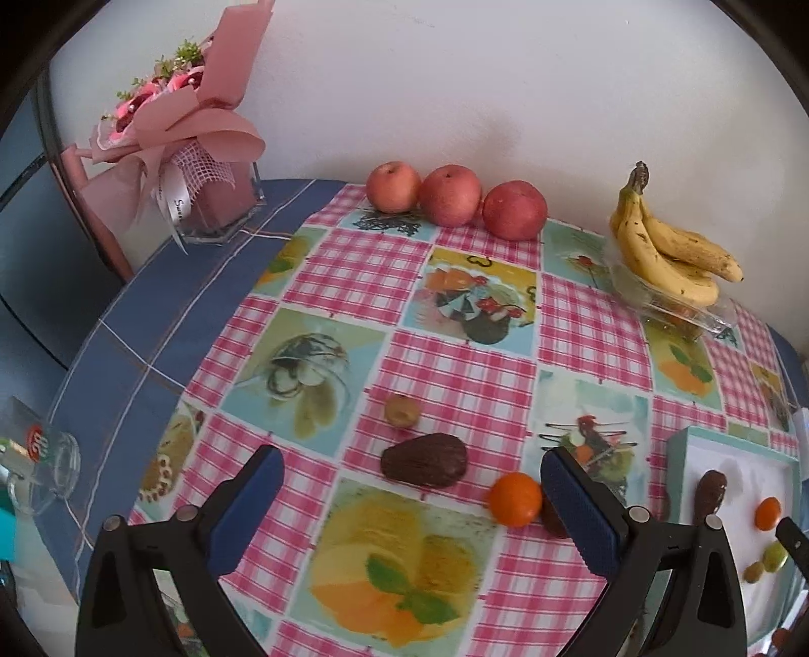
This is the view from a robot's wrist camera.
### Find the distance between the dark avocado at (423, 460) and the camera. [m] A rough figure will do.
0.18 m

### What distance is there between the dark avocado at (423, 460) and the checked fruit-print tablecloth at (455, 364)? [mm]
92 mm

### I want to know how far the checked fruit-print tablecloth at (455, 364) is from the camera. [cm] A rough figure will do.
25 cm

